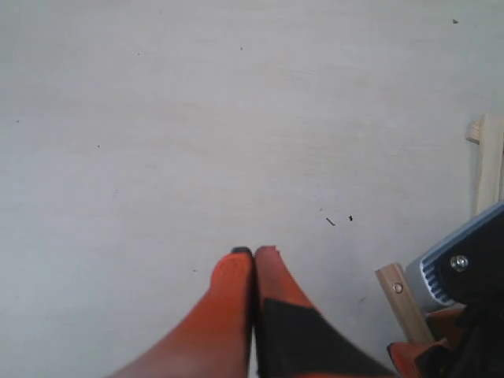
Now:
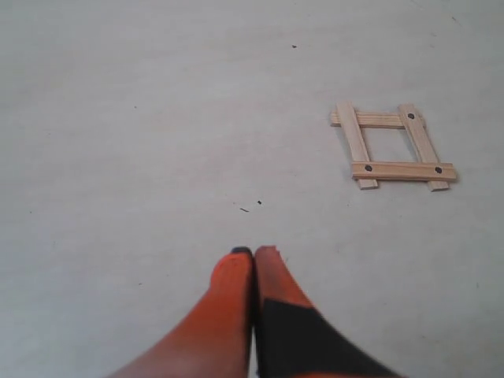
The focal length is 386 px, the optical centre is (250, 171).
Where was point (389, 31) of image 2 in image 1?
out of view
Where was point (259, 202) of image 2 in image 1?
[350, 218]
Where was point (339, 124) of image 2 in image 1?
[478, 142]
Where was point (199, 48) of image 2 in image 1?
out of view
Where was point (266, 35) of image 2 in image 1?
out of view
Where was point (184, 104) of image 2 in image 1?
[296, 59]
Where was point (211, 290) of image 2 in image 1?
on the gripper
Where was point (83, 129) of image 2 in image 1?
[172, 59]
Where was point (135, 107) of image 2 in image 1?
[238, 47]
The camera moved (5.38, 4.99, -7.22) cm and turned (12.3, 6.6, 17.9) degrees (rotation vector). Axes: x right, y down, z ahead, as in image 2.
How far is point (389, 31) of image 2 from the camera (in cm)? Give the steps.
Same point in image 1: out of view, so can't triangulate
Depth by eye ≈ 55.3 cm
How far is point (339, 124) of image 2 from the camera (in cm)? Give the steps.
Same point in image 1: (478, 142)
Lens distortion: small
Corrected for the turn = (478, 142) rotated by (-12.3, -6.6, -17.9) degrees = (414, 165)
Shift in x = 414 - 339 = 75 px
Pixels from centre = 414 - 250 = 164 px
Depth = (focal length * move right - pixels from centre * move ahead) / shift = (386 * 5.38 - 164 * (-7.22)) / 75 = (2076.68 - (-1184.08)) / 75 = 3260.76 / 75 = 43.5 cm
